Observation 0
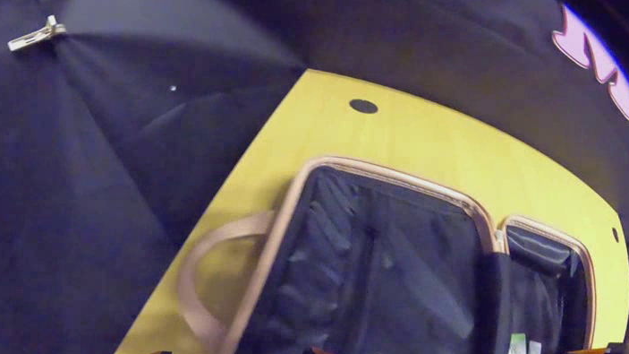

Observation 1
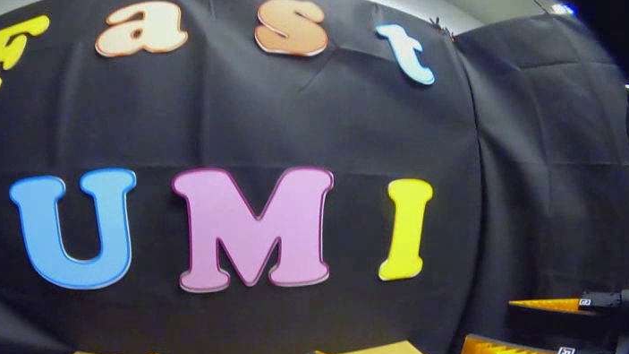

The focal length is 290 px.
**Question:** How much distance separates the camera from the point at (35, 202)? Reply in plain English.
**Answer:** From where the picture was taken, the point at (35, 202) is about 39.5 cm away.

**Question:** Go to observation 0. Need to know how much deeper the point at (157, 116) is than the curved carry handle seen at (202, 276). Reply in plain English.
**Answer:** The depth offset of the point at (157, 116) relative to the curved carry handle seen at (202, 276) is 30.0 cm.

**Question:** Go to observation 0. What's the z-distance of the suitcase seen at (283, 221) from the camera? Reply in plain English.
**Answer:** The suitcase seen at (283, 221) sits 25.4 cm from the camera.

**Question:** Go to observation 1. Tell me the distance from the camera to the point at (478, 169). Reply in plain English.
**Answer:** Seen from the camera, the point at (478, 169) lies at a depth of 73.5 cm.

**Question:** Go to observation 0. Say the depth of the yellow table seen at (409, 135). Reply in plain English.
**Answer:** Along the camera's viewing axis, the yellow table seen at (409, 135) is 49.8 cm out.

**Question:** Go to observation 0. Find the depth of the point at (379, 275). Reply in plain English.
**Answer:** From the lens, the point at (379, 275) is about 24.6 cm away.

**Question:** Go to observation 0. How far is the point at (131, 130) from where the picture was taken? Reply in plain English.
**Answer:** The point at (131, 130) has a depth from the camera of 49.8 cm.

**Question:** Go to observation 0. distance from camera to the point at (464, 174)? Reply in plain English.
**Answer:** The point at (464, 174) is at a depth of 44.0 cm.

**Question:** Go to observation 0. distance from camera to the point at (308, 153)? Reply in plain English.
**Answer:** The point at (308, 153) appears at a camera distance of 42.2 cm.

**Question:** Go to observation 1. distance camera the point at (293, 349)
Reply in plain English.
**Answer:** The camera's distance to the point at (293, 349) comes out to 58.3 cm.

